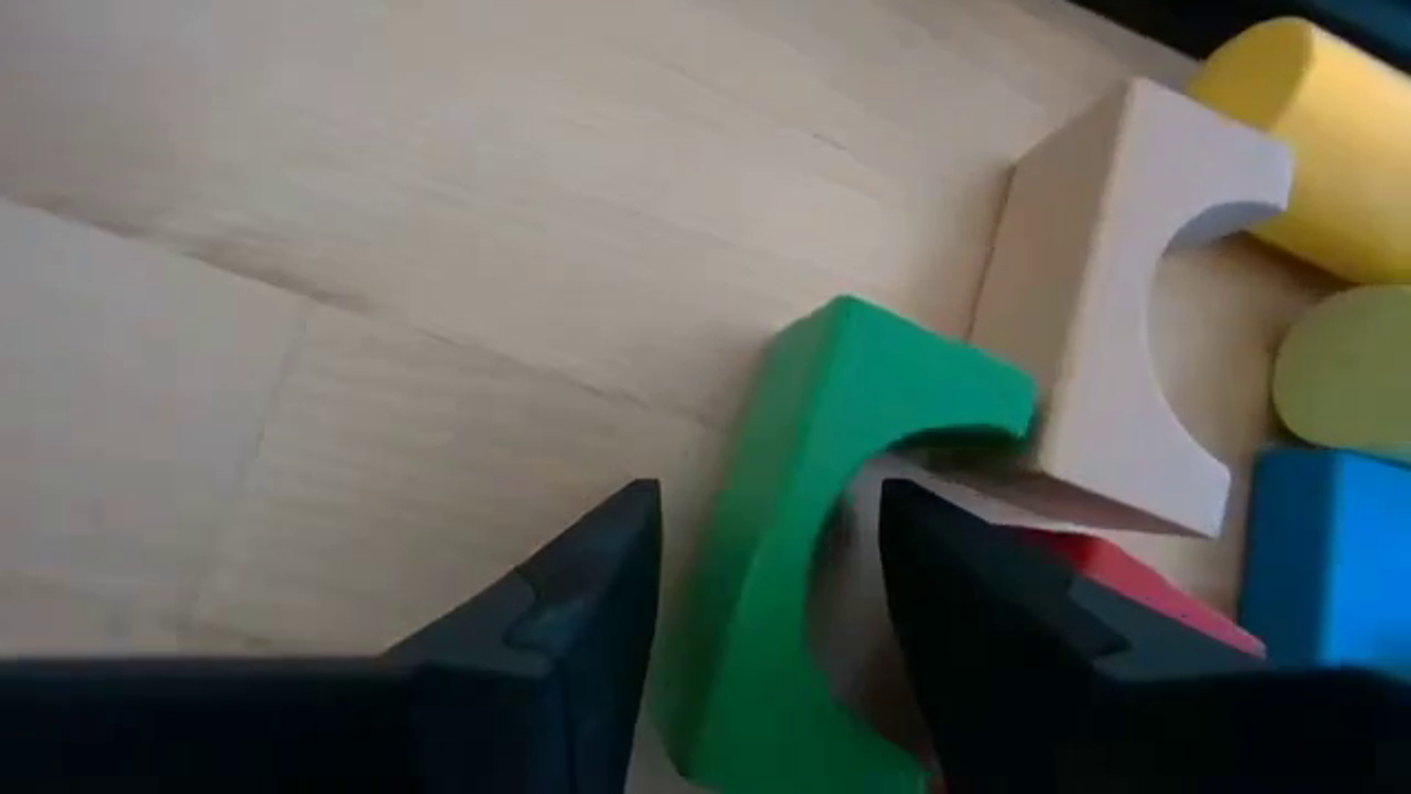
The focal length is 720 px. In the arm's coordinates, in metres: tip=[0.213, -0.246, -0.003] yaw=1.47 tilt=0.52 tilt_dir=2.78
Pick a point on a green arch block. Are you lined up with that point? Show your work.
Green arch block: at (796, 550)
Where the gripper would land: (773, 515)
Offset right in the picture ≈ -0.001 m
Offset up in the picture ≈ -0.004 m
Picture right, in the arm's axes = (cos(yaw), sin(yaw)) = (cos(1.47), sin(1.47)) = (0.101, 0.995)
Picture up, in the arm's axes = (-sin(yaw), cos(yaw)) = (-0.995, 0.101)
Move = offset right × picture right + offset up × picture up = -0.001 × (0.101, 0.995) + (-0.004) × (-0.995, 0.101) = (0.004, -0.001) m
New position = tip + move = (0.213, -0.246) + (0.004, -0.001) = (0.217, -0.247) m
Distance to move = √(0.004² + (-0.001)²) = 0.004 m
Lined up (within 0.02 m)? 0.004 < 0.02, so yes
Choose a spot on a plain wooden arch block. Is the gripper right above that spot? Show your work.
Plain wooden arch block: at (1114, 287)
Where the gripper would land: (773, 515)
Offset right in the picture ≈ 0.050 m
Offset up in the picture ≈ 0.034 m
Picture right, in the arm's axes = (cos(yaw), sin(yaw)) = (cos(1.47), sin(1.47)) = (0.101, 0.995)
Picture up, in the arm's axes = (-sin(yaw), cos(yaw)) = (-0.995, 0.101)
Move = offset right × picture right + offset up × picture up = 0.050 × (0.101, 0.995) + 0.034 × (-0.995, 0.101) = (-0.029, 0.053) m
New position = tip + move = (0.213, -0.246) + (-0.029, 0.053) = (0.184, -0.193) m
Distance to move = √((-0.029)² + 0.053²) = 0.060 m
Lined up (within 0.02 m)? 0.060 ≥ 0.02, so no
